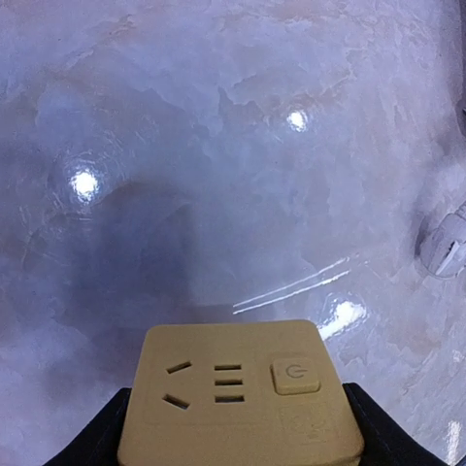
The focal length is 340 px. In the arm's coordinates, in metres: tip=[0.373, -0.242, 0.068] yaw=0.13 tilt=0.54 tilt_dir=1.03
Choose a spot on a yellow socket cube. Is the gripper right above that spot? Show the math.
Yellow socket cube: at (238, 403)
Where the gripper would land: (192, 341)
Error right in the image ≈ -0.006 m (measured parallel to the ground, though from here the point appears right of the landing spot)
Error up in the image ≈ 0.012 m (measured parallel to the ground, though from here the point appears below the landing spot)
Image right, in the arm's axes = (cos(yaw), sin(yaw)) = (cos(0.13), sin(0.13)) = (0.992, 0.130)
Image up, in the arm's axes = (-sin(yaw), cos(yaw)) = (-0.130, 0.992)
Move = error right × image right + error up × image up = -0.006 × (0.992, 0.130) + 0.012 × (-0.130, 0.992) = (-0.008, 0.011) m
New position = tip + move = (0.373, -0.242) + (-0.008, 0.011) = (0.365, -0.231) m
Length of the move = √((-0.008)² + 0.011²) = 0.014 m
Lined up (within 0.02 m)? 0.014 < 0.02, so yes
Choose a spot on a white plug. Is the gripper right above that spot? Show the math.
White plug: at (447, 248)
Where the gripper would land: (192, 341)
Error right in the image ≈ 0.141 m
Error up in the image ≈ 0.037 m
Image right, in the arm's axes = (cos(yaw), sin(yaw)) = (cos(0.13), sin(0.13)) = (0.992, 0.130)
Image up, in the arm's axes = (-sin(yaw), cos(yaw)) = (-0.130, 0.992)
Move = error right × image right + error up × image up = 0.141 × (0.992, 0.130) + 0.037 × (-0.130, 0.992) = (0.135, 0.055) m
New position = tip + move = (0.373, -0.242) + (0.135, 0.055) = (0.508, -0.187) m
Length of the move = √(0.135² + 0.055²) = 0.146 m
Lined up (within 0.02 m)? 0.146 ≥ 0.02, so no
